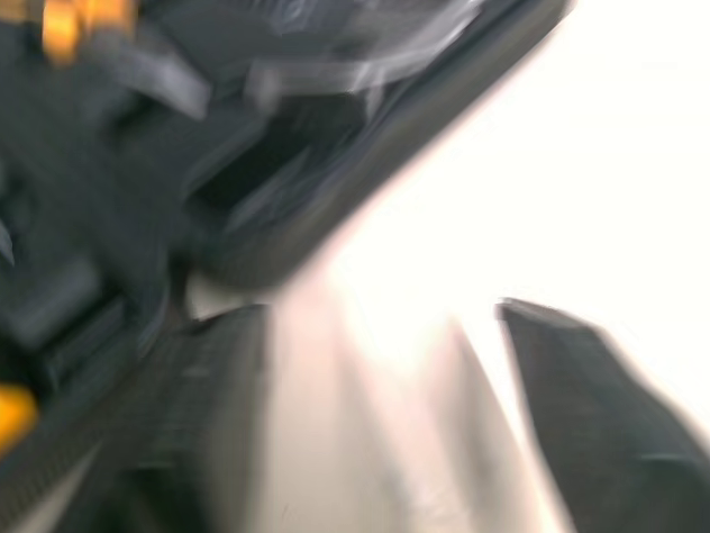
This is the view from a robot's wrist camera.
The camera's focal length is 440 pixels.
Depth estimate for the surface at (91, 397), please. Around 10 cm.
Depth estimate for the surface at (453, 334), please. Around 12 cm.
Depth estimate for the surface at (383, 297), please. Around 13 cm.
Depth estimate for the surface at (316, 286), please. Around 13 cm.
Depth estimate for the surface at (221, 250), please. Around 12 cm.
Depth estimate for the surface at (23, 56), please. Around 17 cm.
